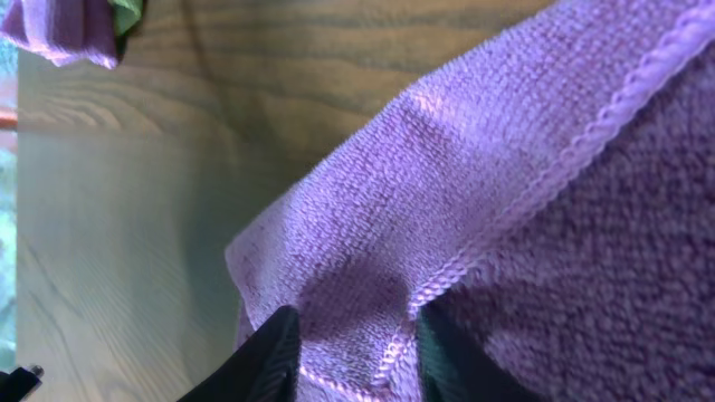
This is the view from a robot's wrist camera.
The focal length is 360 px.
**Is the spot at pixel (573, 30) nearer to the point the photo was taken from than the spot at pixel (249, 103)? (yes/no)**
Yes.

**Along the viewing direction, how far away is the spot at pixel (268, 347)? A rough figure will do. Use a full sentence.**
From the viewpoint of this photo, the spot at pixel (268, 347) is 0.07 m away.

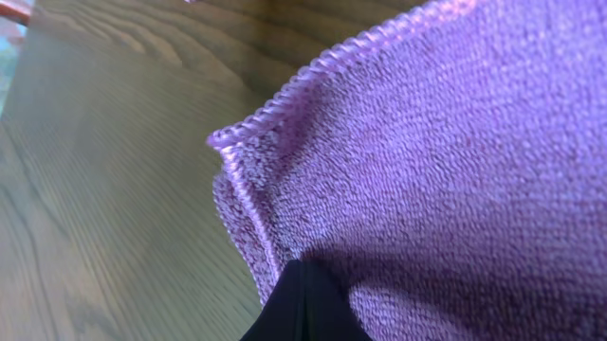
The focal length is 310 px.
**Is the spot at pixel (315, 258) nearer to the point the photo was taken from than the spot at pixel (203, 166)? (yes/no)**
Yes.

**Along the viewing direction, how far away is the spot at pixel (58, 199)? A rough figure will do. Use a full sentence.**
From the viewpoint of this photo, the spot at pixel (58, 199) is 0.31 m away.

